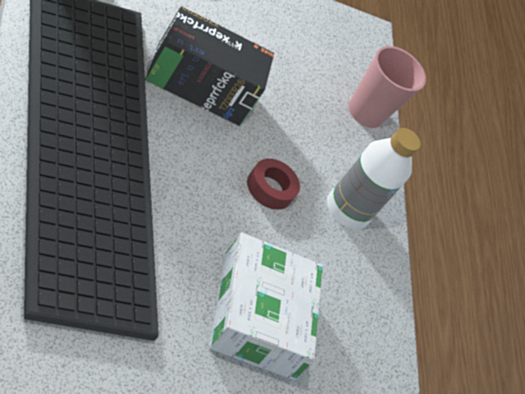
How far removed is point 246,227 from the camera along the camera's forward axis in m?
1.398

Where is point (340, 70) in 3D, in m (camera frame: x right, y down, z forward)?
(0.097, -0.158, 1.630)

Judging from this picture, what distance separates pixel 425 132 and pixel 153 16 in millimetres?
1300

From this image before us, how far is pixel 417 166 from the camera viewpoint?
266.4 centimetres

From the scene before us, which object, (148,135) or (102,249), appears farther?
(148,135)

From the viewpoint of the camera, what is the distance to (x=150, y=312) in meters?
1.252

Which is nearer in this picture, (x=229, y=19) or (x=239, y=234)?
(x=239, y=234)

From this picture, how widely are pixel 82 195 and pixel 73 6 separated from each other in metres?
0.266

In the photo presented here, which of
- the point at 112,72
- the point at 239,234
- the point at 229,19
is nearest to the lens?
the point at 239,234

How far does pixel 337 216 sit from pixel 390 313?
12.6 centimetres

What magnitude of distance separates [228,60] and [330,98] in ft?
0.632

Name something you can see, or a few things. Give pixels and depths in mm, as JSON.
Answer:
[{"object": "bottle", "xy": [373, 180], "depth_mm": 1412}]

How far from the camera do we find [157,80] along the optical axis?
4.782ft

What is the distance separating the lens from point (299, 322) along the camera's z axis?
129.5cm

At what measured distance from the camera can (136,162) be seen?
1.358 metres

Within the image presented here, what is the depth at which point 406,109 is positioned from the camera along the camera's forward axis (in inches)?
108.59

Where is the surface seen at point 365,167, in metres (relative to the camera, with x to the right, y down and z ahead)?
(0.111, -0.032, 1.415)

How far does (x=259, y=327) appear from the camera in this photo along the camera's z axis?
1.268 metres
